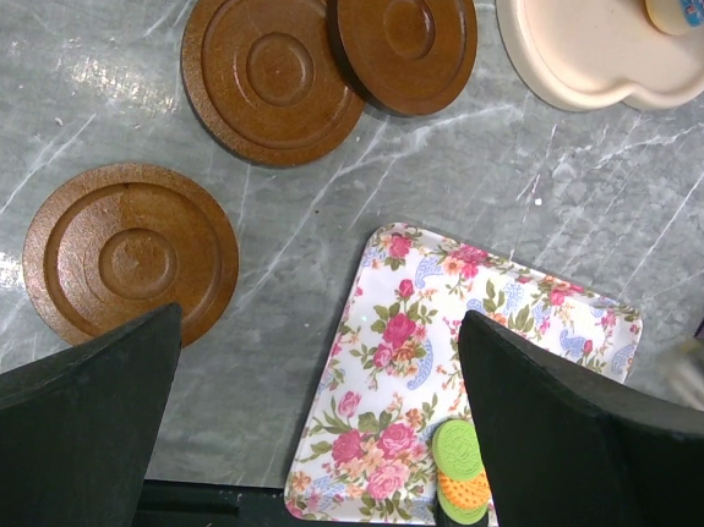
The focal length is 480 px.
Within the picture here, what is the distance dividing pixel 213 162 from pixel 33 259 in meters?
0.11

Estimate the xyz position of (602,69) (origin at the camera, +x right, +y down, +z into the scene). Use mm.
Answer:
(196, -152, 376)

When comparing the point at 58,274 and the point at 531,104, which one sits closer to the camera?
the point at 58,274

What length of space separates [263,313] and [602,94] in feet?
1.00

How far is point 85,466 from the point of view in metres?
0.09

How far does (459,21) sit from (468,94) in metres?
0.05

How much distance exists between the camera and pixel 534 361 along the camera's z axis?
0.10 meters

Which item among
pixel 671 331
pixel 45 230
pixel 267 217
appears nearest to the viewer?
pixel 45 230

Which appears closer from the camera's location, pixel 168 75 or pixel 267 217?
pixel 168 75

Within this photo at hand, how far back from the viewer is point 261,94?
0.27m

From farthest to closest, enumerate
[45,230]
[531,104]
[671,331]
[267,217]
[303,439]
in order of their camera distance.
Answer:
[671,331] > [531,104] > [303,439] > [267,217] > [45,230]

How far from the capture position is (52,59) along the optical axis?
23.3cm

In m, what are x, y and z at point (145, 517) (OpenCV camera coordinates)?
(-0.127, 0.156, 0.288)

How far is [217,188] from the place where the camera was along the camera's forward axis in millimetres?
278

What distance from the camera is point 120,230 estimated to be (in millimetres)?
254

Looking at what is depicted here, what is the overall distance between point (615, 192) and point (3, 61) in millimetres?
444

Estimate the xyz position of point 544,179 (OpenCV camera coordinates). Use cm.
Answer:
(15.2, -6.7, 38.2)

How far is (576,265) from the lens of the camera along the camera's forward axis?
16.29 inches

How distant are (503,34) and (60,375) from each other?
0.35 m

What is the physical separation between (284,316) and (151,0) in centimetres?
19.5

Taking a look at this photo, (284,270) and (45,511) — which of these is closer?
(45,511)

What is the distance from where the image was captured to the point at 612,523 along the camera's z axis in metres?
0.07

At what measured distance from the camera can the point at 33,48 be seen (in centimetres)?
22.9
